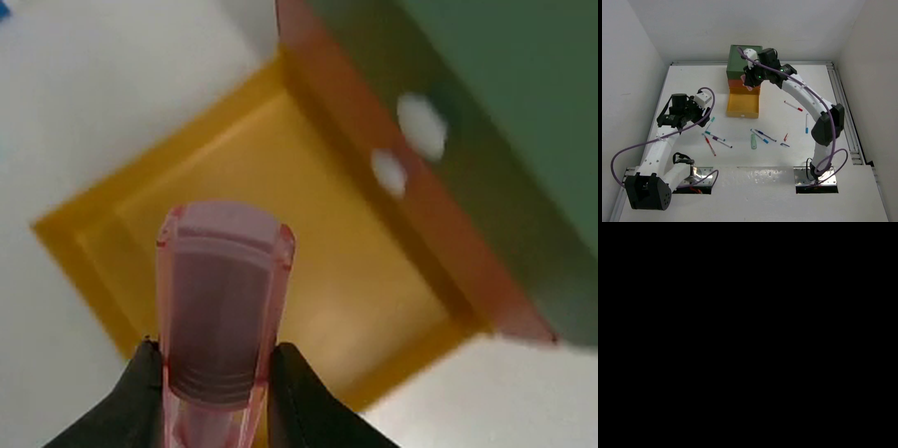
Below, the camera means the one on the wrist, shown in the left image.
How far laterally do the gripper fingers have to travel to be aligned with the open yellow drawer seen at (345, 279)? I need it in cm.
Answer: 7.2 centimeters to the right
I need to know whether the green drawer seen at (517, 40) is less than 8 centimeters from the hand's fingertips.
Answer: No
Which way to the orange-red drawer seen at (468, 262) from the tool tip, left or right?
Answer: Right
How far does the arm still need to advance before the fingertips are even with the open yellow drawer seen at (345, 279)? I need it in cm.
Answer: 16.5 centimeters
